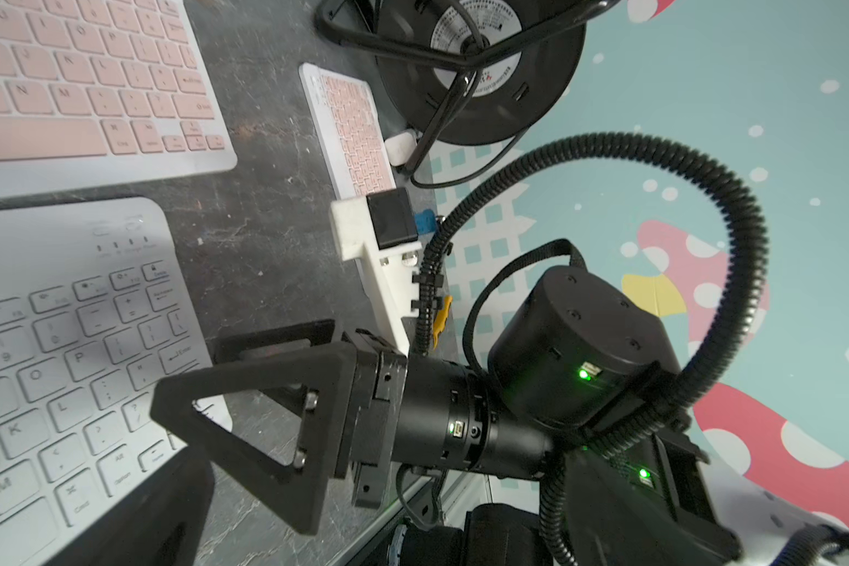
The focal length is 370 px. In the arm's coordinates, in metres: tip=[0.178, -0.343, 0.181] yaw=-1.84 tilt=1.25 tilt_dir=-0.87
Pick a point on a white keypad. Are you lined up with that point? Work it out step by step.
White keypad: at (5, 347)
Spot straight below the gripper: (75, 457)
Offset right in the image ~ -0.039 m
Offset up in the image ~ 0.041 m
Image right, in the arm's axes = (cos(yaw), sin(yaw)) = (cos(-1.84), sin(-1.84)) = (-0.266, -0.964)
Image up, in the arm's axes = (-sin(yaw), cos(yaw)) = (0.964, -0.266)
Move = offset right * image right + offset up * image up = -0.039 * (-0.266, -0.964) + 0.041 * (0.964, -0.266) = (0.050, 0.027) m
Goal = tip + move = (0.178, -0.343) + (0.050, 0.027) = (0.228, -0.316) m
Length of the move = sqrt(0.050**2 + 0.027**2) = 0.057 m
Lined up (within 0.02 m)? 0.057 >= 0.02, so no
